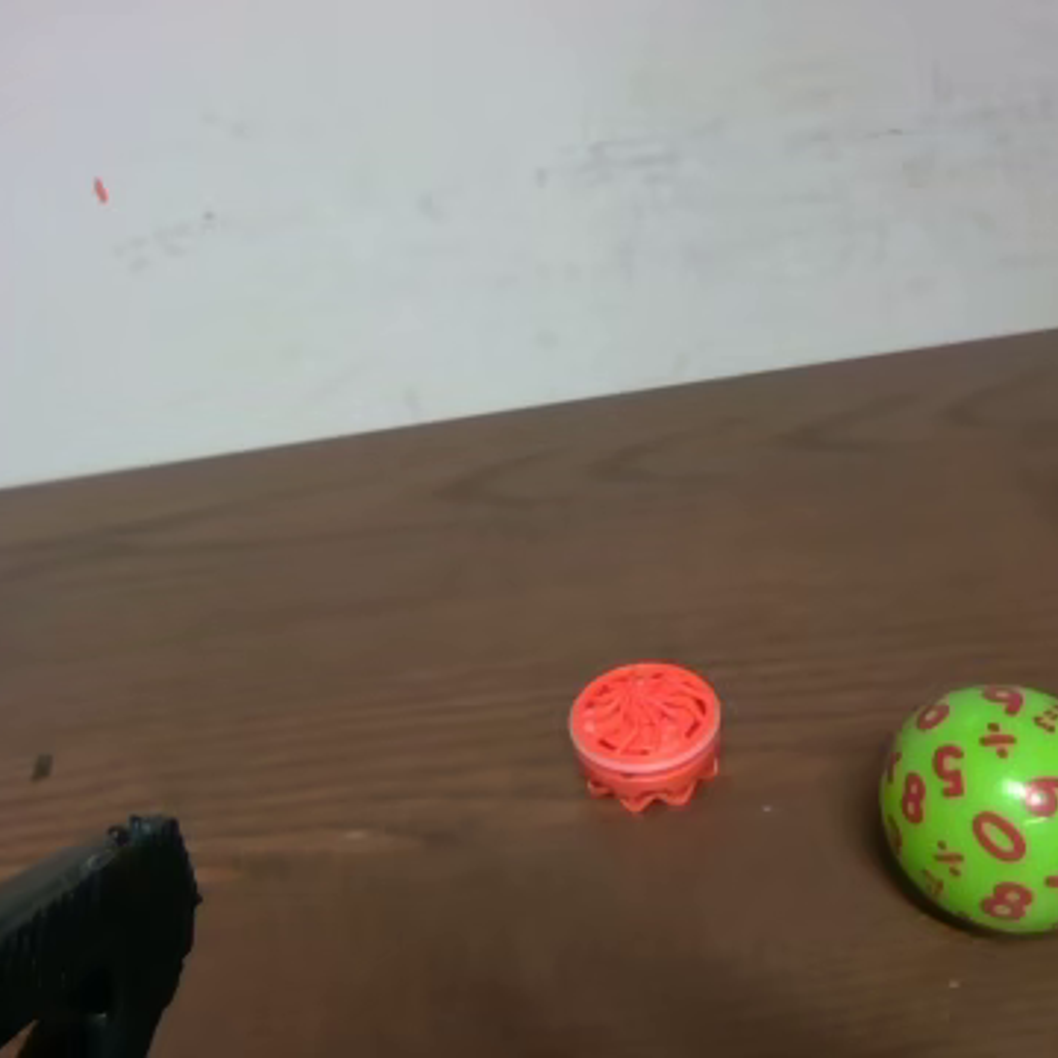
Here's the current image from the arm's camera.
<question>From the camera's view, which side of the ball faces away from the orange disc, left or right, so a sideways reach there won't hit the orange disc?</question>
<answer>right</answer>
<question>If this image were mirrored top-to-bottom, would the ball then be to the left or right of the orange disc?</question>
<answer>right</answer>
